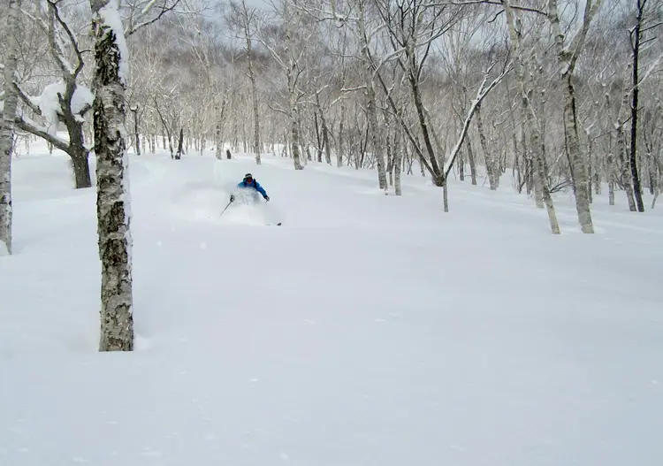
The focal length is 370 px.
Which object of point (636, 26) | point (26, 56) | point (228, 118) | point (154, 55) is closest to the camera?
point (636, 26)

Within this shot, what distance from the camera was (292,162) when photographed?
24484 millimetres

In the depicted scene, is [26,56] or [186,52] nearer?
[26,56]

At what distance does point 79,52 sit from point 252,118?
35590mm

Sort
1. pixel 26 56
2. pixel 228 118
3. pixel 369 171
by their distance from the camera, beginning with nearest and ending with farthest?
pixel 26 56 < pixel 369 171 < pixel 228 118

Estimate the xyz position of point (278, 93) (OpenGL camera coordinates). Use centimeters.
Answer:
(-420, 1117, -2981)

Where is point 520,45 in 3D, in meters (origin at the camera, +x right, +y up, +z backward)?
(4.57, 4.54, -9.03)

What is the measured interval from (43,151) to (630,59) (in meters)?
42.8

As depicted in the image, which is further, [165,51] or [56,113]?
[165,51]

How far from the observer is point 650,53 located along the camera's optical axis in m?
18.5

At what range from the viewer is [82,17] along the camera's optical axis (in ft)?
64.8

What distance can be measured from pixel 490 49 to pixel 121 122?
19456mm

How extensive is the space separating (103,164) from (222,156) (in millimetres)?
23489

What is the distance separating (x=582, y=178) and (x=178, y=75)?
3164 centimetres

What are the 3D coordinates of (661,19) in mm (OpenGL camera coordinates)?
(12921, 8372, -14594)

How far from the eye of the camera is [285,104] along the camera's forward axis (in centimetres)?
3216

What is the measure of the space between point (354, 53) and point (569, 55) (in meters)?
12.7

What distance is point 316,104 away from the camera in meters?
24.6

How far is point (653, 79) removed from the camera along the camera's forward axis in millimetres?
19000

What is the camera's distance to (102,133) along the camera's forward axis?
9.57ft

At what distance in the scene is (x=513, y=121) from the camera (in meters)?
20.2

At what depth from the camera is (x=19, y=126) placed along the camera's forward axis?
1174cm

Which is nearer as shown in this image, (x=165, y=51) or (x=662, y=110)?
(x=662, y=110)
